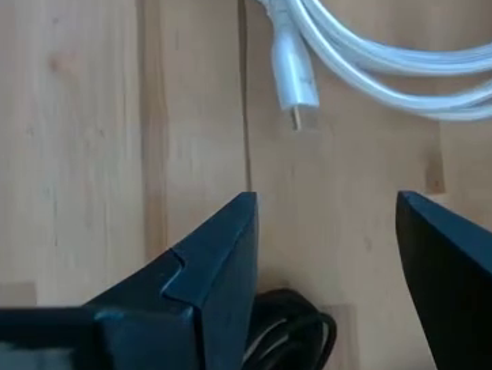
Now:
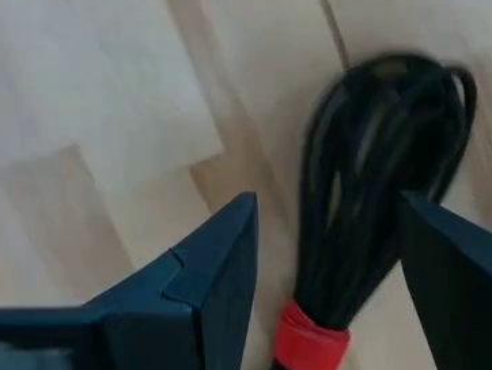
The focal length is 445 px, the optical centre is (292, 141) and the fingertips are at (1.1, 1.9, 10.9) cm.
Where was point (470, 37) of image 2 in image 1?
[345, 292]
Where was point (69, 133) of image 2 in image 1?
[31, 271]
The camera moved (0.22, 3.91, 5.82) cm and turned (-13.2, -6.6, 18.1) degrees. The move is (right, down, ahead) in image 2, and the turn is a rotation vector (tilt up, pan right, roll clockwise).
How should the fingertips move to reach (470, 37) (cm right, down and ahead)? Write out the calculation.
In image 1: (345, 292)
Lens distortion: small
Corrected for the turn = (345, 292) rotated by (13.2, 6.6, -18.1) degrees = (422, 157)
Parallax in y = 157 - 37 = 120 px
Pixels from centre = 157 - 141 = 16 px
Depth = (focal length × move down - pixels from centre × move ahead) / parallax = (445 × 3.91 - 16 × 5.82) / 120 = (1739.95 - 93.12) / 120 = 1646.83 / 120 = 13.7 cm
Right of the camera = (x - centre x) × depth / focal length = (470 - 292) × 13.7 / 445 = 5.5 cm
Down from the camera = (y - centre y) × depth / focal length = (37 - 141) × 13.7 / 445 = -3.2 cm
From the fingertips = (right, down, depth) - fingertips = (5.5, -3.2, 13.7) - (1.1, 1.9, 10.9) = (4.4, -5.1, 2.8) cm
Would the fingertips close on that exact spot? no
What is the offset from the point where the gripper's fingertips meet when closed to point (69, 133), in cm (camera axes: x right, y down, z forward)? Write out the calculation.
In image 1: (31, 271)
Lens distortion: small
Corrected for the turn = (31, 271) rotated by (13.2, 6.6, -18.1) degrees = (139, 221)
Parallax in y = 221 - 133 = 88 px
Pixels from centre = 221 - 141 = 80 px
Depth = (focal length × move down - pixels from centre × move ahead) / parallax = (445 × 3.91 - 80 × 5.82) / 88 = (1739.95 - 465.6) / 88 = 1274.35 / 88 = 14.5 cm
Right of the camera = (x - centre x) × depth / focal length = (69 - 292) × 14.5 / 445 = -7.3 cm
Down from the camera = (y - centre y) × depth / focal length = (133 - 141) × 14.5 / 445 = -0.3 cm
From the fingertips = (right, down, depth) - fingertips = (-7.3, -0.3, 14.5) - (1.1, 1.9, 10.9) = (-8.4, -2.2, 3.6) cm
Would the fingertips close on that exact spot? no
